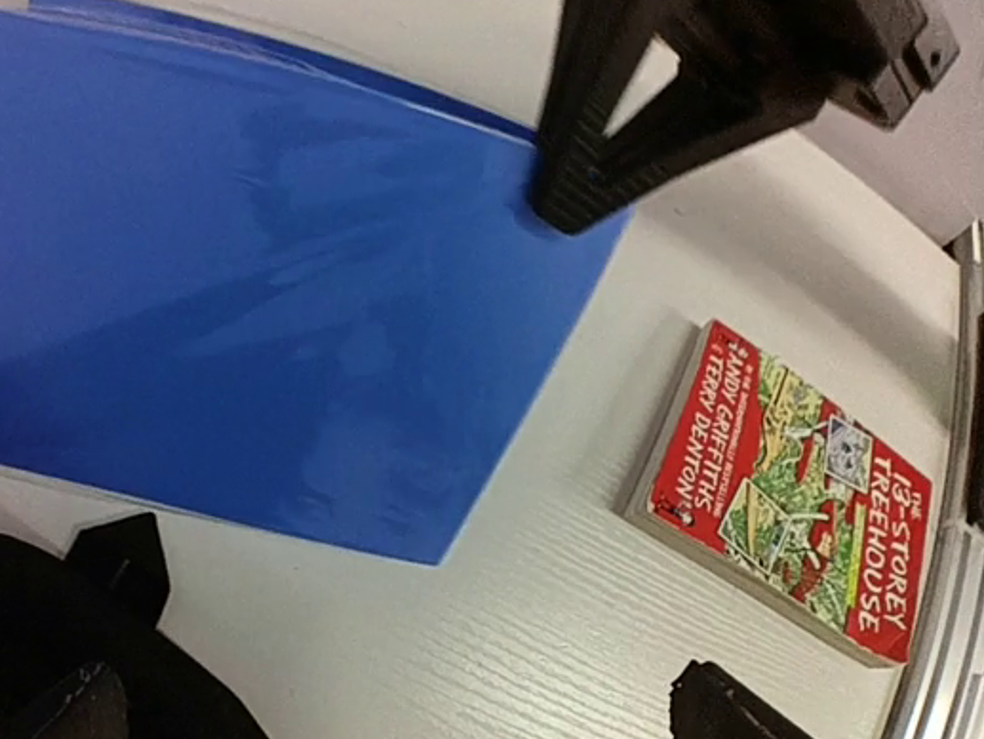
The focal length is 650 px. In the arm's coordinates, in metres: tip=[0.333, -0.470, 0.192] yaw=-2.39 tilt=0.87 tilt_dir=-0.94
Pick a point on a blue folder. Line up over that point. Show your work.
Blue folder: at (214, 271)
Spot straight below the gripper: (345, 667)
Offset right in the picture: about -0.046 m
Offset up in the picture: about 0.100 m
Picture right, in the arm's axes = (cos(yaw), sin(yaw)) = (cos(-2.39), sin(-2.39)) = (-0.731, -0.683)
Picture up, in the arm's axes = (-sin(yaw), cos(yaw)) = (0.683, -0.731)
Move = offset right * picture right + offset up * picture up = -0.046 * (-0.731, -0.683) + 0.100 * (0.683, -0.731) = (0.102, -0.042) m
New position = tip + move = (0.333, -0.470) + (0.102, -0.042) = (0.435, -0.512) m
Distance to move = sqrt(0.102^2 + (-0.042)^2) = 0.110 m
Lined up before the move (within 0.02 m)? 0.110 >= 0.02, so no
